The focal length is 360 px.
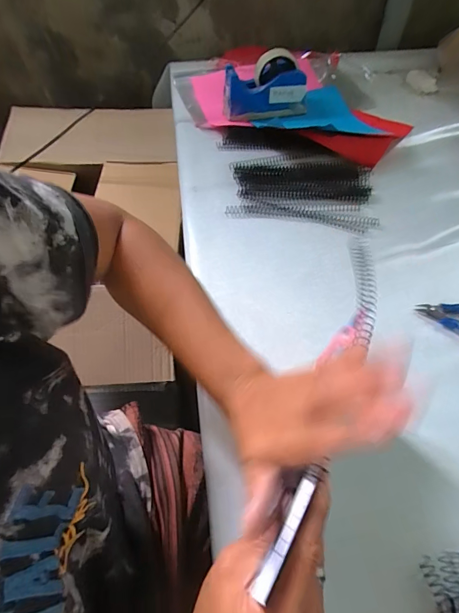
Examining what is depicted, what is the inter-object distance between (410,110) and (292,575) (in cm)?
84.4

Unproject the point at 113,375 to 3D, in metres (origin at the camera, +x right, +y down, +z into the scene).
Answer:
(-0.198, 0.114, 0.643)

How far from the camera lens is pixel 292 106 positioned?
679 mm

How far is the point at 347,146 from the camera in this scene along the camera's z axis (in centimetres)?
57.9

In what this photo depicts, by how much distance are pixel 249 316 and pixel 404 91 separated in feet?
2.336

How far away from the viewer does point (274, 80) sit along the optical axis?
646 mm

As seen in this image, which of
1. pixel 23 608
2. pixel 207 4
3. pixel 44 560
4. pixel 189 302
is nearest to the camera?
pixel 23 608

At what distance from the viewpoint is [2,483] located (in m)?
0.203

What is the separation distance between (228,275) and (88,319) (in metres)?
0.299

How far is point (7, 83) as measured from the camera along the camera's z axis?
922 millimetres

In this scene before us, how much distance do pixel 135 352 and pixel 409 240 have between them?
48.9 cm

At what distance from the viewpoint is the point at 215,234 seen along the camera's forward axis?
1.729ft

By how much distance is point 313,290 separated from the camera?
18.35 inches

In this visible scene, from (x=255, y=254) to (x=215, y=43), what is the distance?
31.50 inches

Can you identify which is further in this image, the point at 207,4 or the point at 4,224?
the point at 207,4

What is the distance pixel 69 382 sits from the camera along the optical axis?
11.97 inches

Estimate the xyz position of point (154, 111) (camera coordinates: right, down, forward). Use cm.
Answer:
(-19.1, -49.9, 87.2)

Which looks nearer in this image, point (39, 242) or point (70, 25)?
point (39, 242)

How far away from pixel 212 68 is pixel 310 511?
0.932 m

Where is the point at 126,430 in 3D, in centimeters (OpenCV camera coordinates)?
(-12.8, 15.1, 47.5)

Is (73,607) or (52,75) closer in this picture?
(73,607)

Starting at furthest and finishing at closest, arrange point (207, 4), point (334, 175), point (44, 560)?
point (207, 4) → point (334, 175) → point (44, 560)

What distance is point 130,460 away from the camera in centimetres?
45.6
